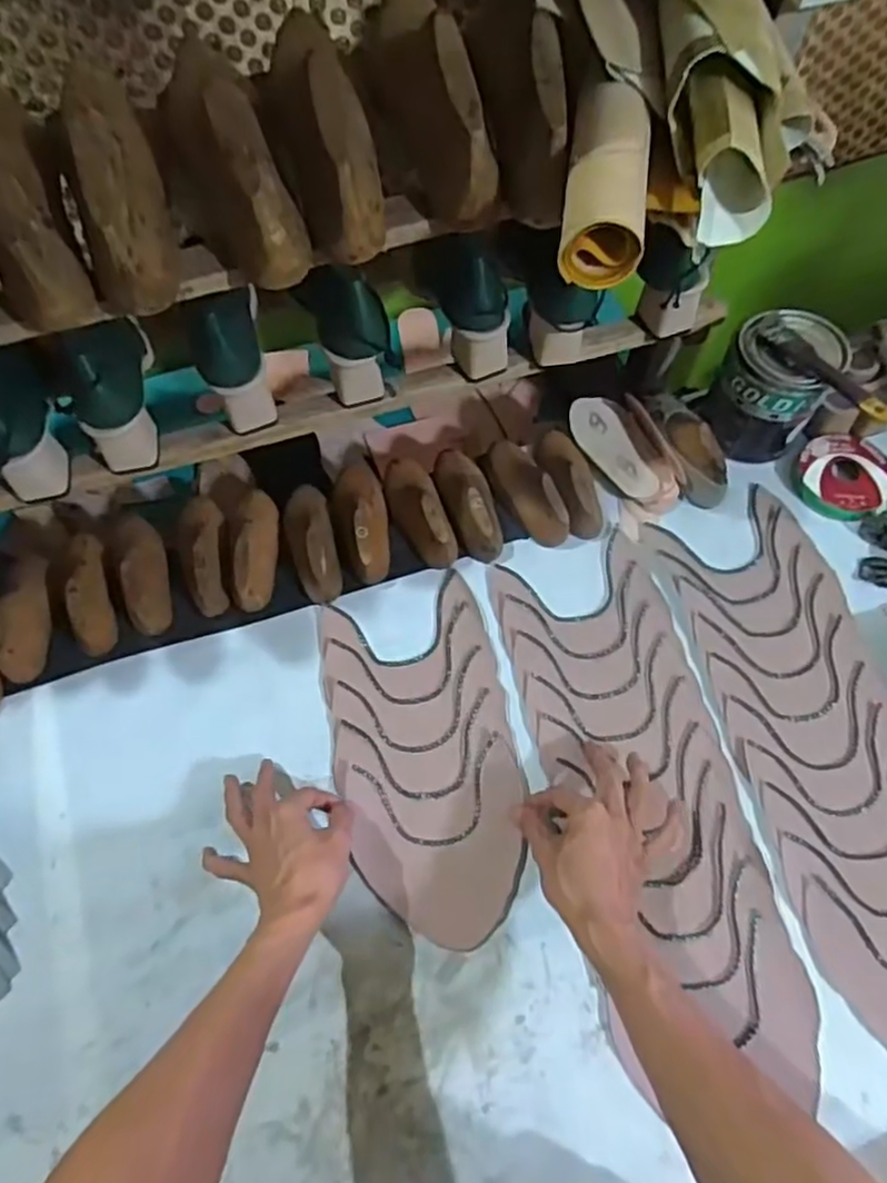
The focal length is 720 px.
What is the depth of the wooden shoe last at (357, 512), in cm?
75.5
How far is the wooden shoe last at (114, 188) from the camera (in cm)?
51.6
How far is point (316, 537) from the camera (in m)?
0.724
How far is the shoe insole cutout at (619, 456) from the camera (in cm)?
79.4
